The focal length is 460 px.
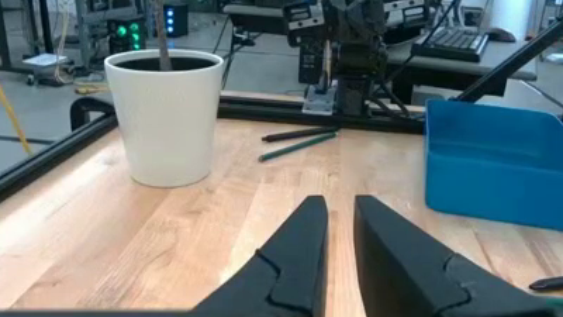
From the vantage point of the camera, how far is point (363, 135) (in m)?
0.725

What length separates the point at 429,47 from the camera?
40.54 inches

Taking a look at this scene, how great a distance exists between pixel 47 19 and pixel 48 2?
277 millimetres

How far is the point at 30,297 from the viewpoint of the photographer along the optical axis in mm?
352

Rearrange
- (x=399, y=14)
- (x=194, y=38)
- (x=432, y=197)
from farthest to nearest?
(x=194, y=38), (x=399, y=14), (x=432, y=197)

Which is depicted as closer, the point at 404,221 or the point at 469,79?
the point at 404,221

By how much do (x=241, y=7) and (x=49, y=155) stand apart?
77.7cm

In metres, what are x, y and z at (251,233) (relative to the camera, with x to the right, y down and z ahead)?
(-0.029, 0.072, 0.451)

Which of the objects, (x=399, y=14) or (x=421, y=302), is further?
(x=399, y=14)

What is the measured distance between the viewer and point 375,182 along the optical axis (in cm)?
56.5

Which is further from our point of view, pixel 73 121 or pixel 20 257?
pixel 73 121

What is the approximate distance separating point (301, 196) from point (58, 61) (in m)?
4.361

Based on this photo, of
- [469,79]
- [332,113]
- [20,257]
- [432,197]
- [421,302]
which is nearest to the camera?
[421,302]

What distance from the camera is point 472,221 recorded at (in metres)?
0.482

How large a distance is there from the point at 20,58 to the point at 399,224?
533.8 cm

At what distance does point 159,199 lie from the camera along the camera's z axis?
0.505 metres

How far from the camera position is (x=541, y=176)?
0.447 meters

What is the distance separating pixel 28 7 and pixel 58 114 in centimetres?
189.1

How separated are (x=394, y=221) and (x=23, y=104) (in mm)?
4100

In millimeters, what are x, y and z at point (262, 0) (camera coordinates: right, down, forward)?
(-50, -422, 1204)

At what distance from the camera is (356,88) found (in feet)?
2.457

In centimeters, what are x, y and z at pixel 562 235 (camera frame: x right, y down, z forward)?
(29.1, 8.0, 45.9)

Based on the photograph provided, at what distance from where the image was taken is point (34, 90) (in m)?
4.010
